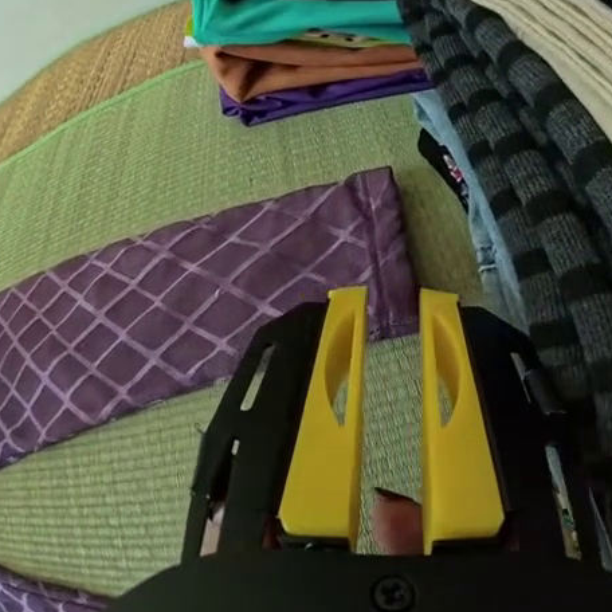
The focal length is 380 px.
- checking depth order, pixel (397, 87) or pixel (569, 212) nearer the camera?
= pixel (569, 212)
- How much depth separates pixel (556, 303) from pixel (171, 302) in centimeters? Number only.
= 17.6
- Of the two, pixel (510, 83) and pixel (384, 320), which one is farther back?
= pixel (384, 320)
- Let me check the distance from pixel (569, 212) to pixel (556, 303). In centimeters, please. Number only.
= 3.1
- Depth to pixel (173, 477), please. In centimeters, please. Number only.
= 23.5
